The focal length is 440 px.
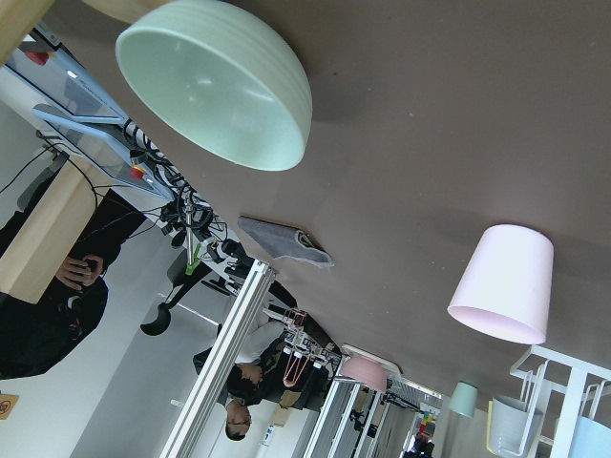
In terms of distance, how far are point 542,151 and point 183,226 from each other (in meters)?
1.058

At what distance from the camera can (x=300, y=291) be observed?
106.6 centimetres

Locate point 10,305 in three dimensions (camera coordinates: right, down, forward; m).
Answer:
(-0.743, 0.197, 1.106)

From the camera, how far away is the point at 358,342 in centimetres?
146.4

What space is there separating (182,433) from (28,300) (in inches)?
24.63

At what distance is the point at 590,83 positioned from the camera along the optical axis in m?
0.220

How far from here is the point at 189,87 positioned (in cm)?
32.7

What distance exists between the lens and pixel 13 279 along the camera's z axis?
108.4 cm

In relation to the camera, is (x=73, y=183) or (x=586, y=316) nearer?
(x=586, y=316)

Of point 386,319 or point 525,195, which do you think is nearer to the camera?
point 525,195

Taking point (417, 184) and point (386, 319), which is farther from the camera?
point (386, 319)

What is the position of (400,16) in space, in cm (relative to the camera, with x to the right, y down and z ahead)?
(4.9, -11.1, 23.2)

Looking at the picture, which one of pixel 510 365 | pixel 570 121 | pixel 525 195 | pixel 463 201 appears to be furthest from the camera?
pixel 510 365

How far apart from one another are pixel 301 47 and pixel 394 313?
2.185 ft

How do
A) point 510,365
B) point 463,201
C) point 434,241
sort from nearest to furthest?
point 463,201
point 434,241
point 510,365

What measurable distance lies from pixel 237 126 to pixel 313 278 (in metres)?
0.565

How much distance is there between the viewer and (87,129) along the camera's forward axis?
84.7cm

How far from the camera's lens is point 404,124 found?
313 mm

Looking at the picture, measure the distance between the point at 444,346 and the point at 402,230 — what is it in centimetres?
56.6

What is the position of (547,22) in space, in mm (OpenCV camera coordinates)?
(110, -94, 201)

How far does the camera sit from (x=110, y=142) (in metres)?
0.853

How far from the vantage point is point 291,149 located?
307 mm

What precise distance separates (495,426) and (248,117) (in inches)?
25.65
